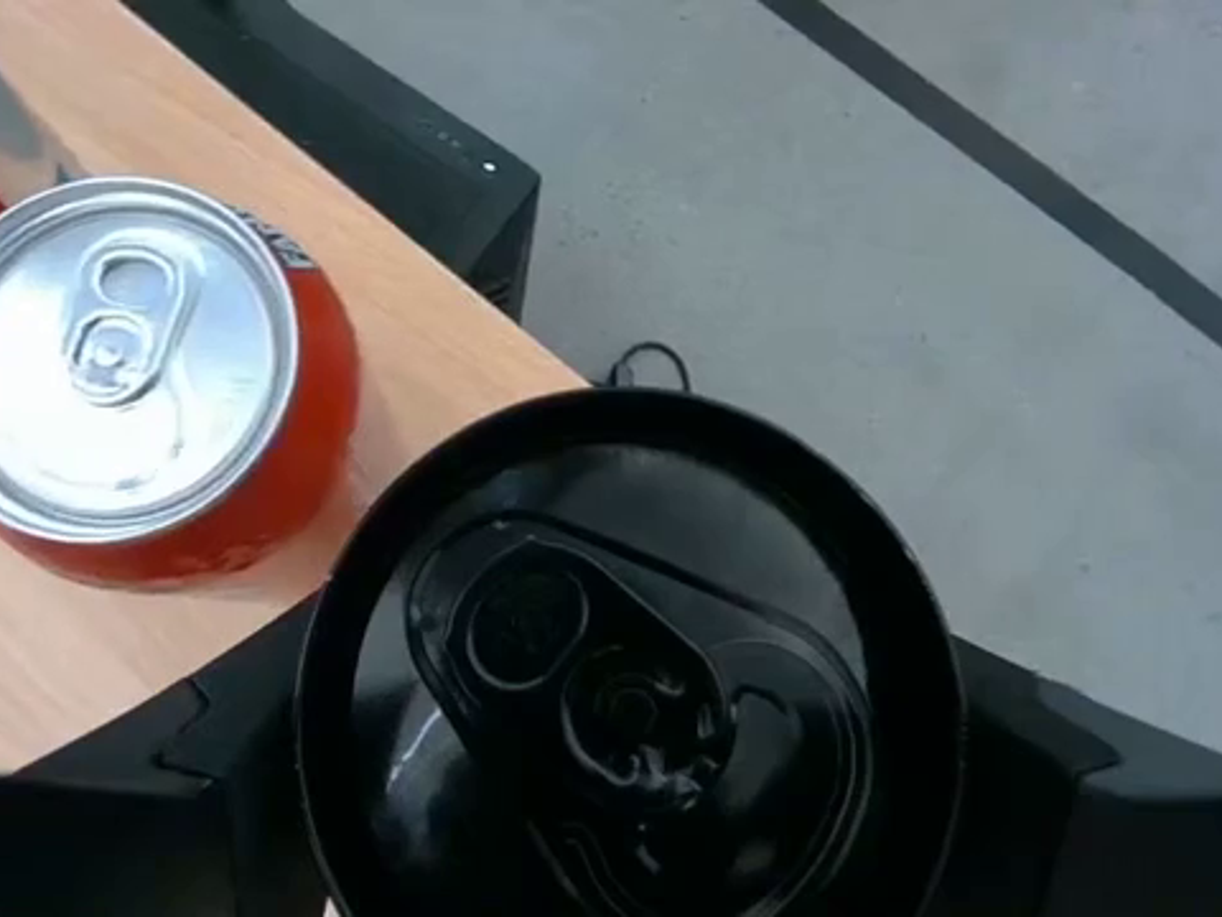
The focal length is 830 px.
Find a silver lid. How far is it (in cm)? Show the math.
Location: (105, 334)
Edges: (105, 179), (105, 541)
Size in the image = 541 - 179 = 362 px
Real size ~ 5.5 cm
Distance = focal length * real size / size in the image = 830 * 5.5 / 362 = 12.6 cm
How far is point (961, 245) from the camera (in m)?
1.389
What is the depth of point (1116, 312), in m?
1.377
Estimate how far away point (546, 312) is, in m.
1.334
